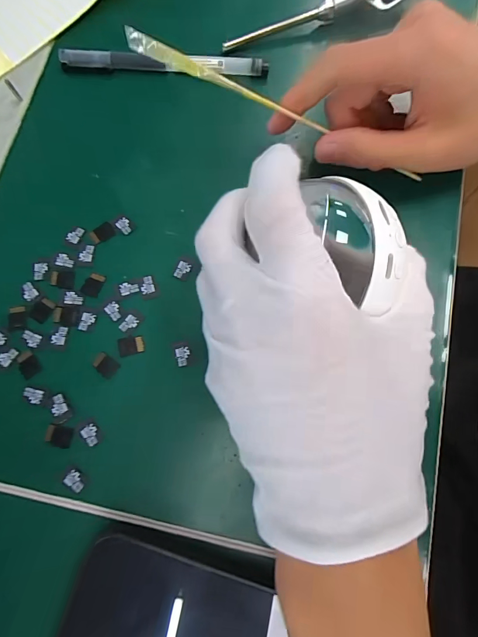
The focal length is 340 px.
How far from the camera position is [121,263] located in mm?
214

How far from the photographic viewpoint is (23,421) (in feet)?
0.627

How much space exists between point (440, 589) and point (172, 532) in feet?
0.989

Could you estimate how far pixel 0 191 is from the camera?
22.5cm

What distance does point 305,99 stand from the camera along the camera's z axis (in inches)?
7.41

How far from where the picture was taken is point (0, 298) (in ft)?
0.680

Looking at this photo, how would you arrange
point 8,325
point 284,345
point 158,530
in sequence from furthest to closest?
point 8,325
point 158,530
point 284,345

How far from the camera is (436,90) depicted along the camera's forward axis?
0.166m

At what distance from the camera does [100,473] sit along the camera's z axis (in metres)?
0.187

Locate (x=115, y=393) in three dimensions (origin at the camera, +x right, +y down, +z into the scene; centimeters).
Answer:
(-7.1, 4.3, 19.5)

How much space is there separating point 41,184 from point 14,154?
1.32 inches

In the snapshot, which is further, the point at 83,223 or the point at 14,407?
the point at 83,223

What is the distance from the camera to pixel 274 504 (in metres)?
0.138

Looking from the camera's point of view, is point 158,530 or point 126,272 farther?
point 126,272

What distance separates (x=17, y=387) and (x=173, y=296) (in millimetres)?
103

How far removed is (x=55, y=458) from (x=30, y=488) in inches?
0.78

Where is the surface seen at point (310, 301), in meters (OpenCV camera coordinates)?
(0.024, -0.006, 0.113)

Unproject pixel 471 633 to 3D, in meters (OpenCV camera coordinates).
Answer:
(0.203, 0.275, 0.296)

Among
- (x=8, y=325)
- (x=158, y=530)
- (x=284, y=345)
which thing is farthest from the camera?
(x=8, y=325)

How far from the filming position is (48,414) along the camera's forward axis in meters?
0.192

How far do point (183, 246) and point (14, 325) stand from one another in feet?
0.367

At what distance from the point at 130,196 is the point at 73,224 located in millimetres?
41

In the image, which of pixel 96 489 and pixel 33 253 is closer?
pixel 96 489
